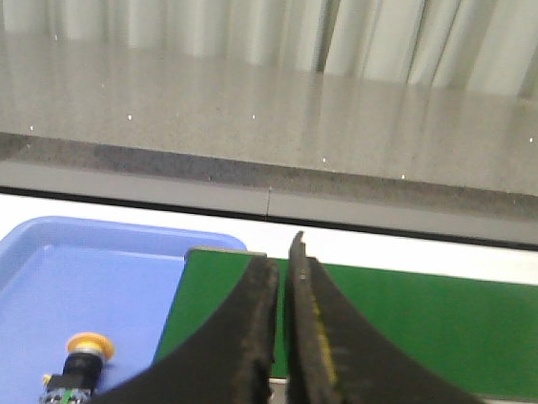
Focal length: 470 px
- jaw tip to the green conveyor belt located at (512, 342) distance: 14.3 in
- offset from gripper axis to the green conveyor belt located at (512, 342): right by 7.8 in; down by 7.9 in
